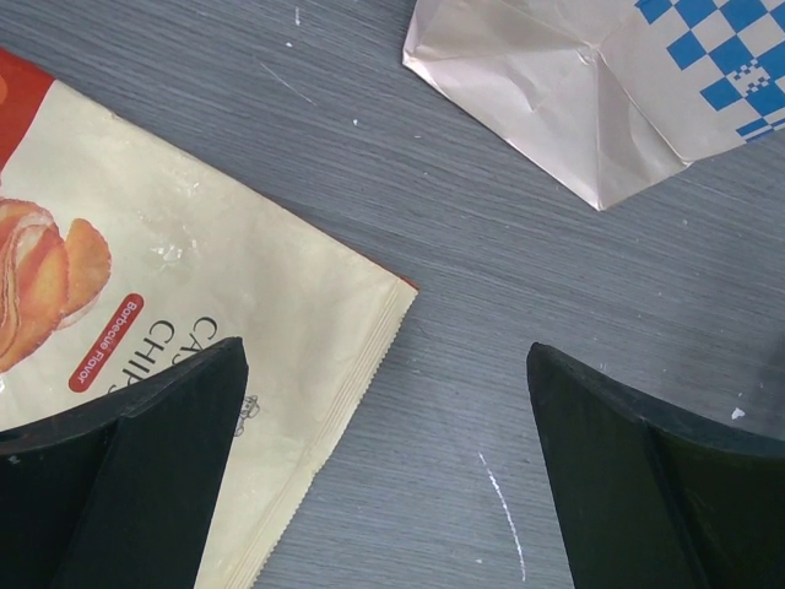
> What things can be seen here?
Chip packet, checkered packet, gripper fingers, wooden surface
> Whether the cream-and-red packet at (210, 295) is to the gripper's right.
no
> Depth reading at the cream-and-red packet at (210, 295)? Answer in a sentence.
The scene depth at the cream-and-red packet at (210, 295) is 23.1 centimeters.
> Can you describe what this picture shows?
Two packets lie on a scratched grey wood-grain surface, with a pair of dark gripper fingers reaching in from the bottom of the view.
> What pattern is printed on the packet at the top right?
It has a blue and white checkered pattern.
